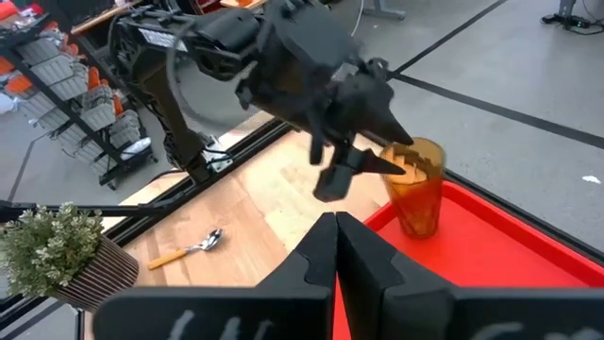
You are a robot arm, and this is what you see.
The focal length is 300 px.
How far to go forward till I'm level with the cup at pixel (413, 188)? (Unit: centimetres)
28.5 centimetres from the fingertips.
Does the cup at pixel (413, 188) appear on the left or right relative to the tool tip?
Pretty sure it's right.
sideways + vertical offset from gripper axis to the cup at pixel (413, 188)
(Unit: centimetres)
It's 14.1 centimetres to the right and 11.1 centimetres down in the gripper's frame.
